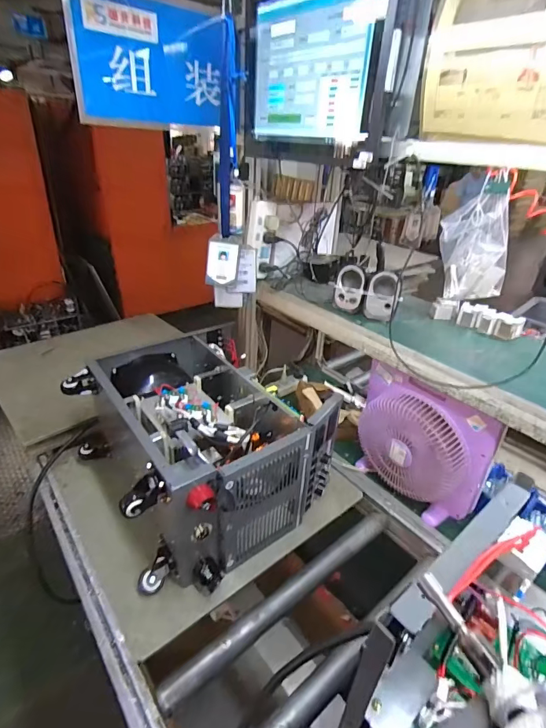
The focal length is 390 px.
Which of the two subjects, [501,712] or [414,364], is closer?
[501,712]

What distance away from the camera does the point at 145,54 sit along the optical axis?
796 mm

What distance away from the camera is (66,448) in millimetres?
1035

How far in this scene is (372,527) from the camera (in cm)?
93.5

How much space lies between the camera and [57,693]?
1295mm

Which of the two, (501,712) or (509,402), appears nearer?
(501,712)

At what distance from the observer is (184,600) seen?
740mm

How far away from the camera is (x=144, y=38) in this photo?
79.0 centimetres

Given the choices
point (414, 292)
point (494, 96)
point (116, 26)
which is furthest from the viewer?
point (414, 292)

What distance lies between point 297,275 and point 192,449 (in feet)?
2.071

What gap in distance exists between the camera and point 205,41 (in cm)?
85.2

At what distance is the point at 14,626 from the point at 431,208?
216.8cm

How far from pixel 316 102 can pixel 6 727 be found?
6.372 ft

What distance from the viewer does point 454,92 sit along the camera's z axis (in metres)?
0.562

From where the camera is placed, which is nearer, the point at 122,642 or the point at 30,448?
the point at 122,642

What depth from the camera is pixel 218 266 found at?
0.933m

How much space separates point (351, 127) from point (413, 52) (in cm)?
13.1

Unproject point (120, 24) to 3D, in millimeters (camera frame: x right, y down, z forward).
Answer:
(-294, -654, 748)

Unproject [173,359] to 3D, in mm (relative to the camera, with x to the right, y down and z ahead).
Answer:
(-284, -12, 1111)

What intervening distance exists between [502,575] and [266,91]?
3.000ft

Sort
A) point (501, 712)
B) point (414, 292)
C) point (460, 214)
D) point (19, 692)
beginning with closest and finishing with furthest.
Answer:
point (501, 712) < point (460, 214) < point (19, 692) < point (414, 292)

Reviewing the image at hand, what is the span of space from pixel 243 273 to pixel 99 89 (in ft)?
1.513

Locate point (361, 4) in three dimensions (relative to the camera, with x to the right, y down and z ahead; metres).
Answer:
(0.134, -0.546, 0.589)
